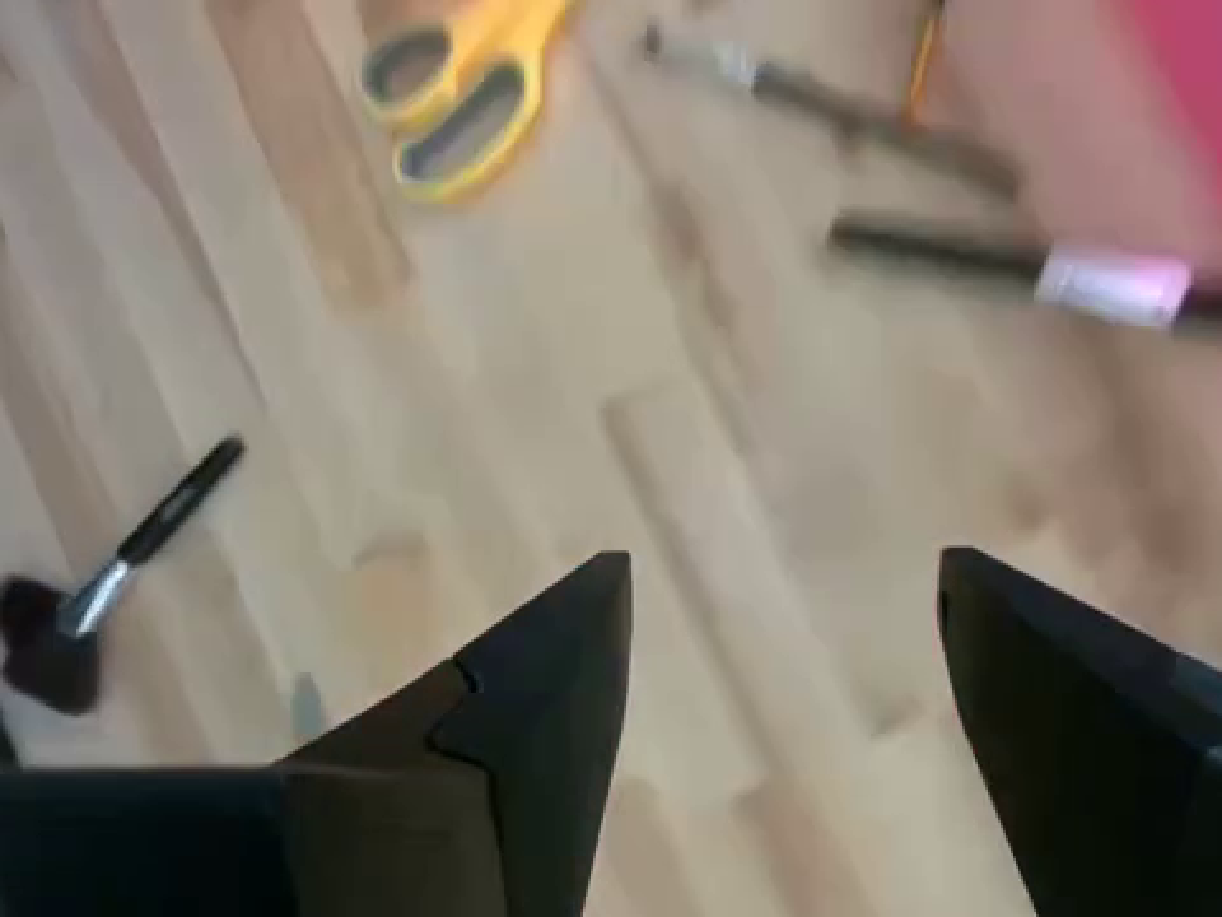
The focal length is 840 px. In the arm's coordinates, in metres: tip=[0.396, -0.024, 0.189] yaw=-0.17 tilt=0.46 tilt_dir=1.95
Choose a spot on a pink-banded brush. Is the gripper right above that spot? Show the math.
Pink-banded brush: at (1034, 276)
Spot straight below the gripper: (889, 519)
Gap right in the picture ≈ 0.050 m
Gap up in the picture ≈ 0.084 m
Picture right, in the arm's axes = (cos(yaw), sin(yaw)) = (cos(-0.17), sin(-0.17)) = (0.986, -0.169)
Picture up, in the arm's axes = (-sin(yaw), cos(yaw)) = (0.169, 0.986)
Move = gap right × picture right + gap up × picture up = 0.050 × (0.986, -0.169) + 0.084 × (0.169, 0.986) = (0.063, 0.074) m
Goal = tip + move = (0.396, -0.024) + (0.063, 0.074) = (0.459, 0.050) m
Length of the move = √(0.063² + 0.074²) = 0.097 m
Lined up (within 0.02 m)? 0.097 ≥ 0.02, so no
